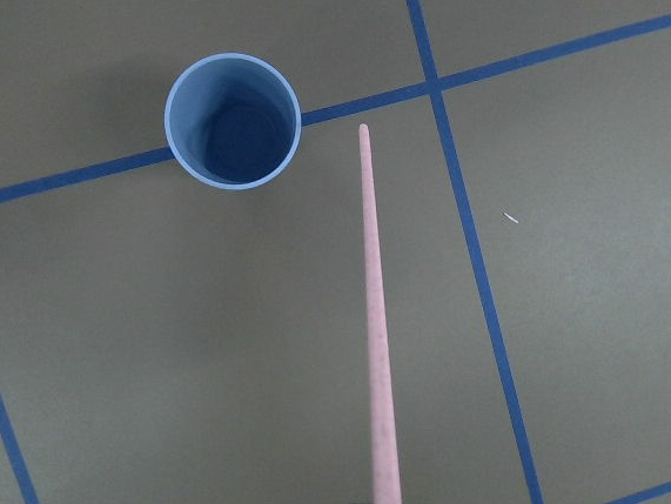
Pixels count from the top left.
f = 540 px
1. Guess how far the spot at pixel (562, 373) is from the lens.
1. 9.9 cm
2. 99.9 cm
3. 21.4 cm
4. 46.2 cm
4
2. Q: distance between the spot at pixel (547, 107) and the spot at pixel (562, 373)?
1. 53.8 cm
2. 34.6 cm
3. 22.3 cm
3
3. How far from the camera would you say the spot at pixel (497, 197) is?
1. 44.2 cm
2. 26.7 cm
1
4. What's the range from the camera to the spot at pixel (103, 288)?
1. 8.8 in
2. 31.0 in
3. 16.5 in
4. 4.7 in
3
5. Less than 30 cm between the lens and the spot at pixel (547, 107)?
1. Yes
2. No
2
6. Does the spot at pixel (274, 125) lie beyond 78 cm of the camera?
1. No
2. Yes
1
